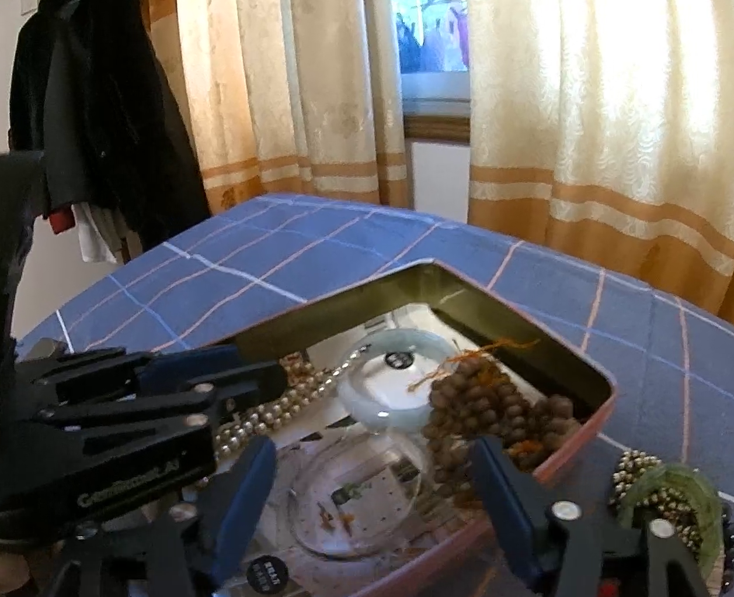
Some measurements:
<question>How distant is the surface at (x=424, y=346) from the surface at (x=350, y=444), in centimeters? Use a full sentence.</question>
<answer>A straight line from the surface at (x=350, y=444) to the surface at (x=424, y=346) would be 8.4 cm long.</answer>
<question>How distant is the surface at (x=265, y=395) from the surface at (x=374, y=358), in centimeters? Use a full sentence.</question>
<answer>A straight line from the surface at (x=374, y=358) to the surface at (x=265, y=395) would be 8.9 cm long.</answer>
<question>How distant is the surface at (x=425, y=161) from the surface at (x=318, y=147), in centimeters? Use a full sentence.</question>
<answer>A straight line from the surface at (x=318, y=147) to the surface at (x=425, y=161) would be 25.1 cm long.</answer>
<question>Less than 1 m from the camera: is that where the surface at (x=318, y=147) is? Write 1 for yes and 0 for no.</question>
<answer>1</answer>
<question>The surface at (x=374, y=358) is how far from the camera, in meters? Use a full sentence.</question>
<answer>The surface at (x=374, y=358) has a depth from the camera of 0.225 m.</answer>
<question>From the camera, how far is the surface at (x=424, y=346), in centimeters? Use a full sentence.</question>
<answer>The camera sees the surface at (x=424, y=346) at a depth of 22.8 cm.</answer>
